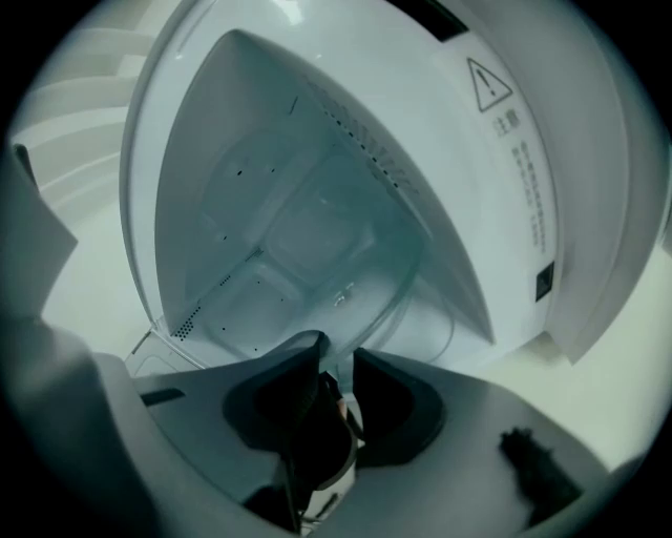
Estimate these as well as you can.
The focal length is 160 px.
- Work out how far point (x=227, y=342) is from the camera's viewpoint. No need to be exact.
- ~8 in
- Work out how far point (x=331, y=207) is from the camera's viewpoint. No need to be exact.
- ~11 in
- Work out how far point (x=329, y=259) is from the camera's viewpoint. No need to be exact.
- ~13 in
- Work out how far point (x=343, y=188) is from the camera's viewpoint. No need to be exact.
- ~10 in
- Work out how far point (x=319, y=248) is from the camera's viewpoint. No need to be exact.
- ~13 in
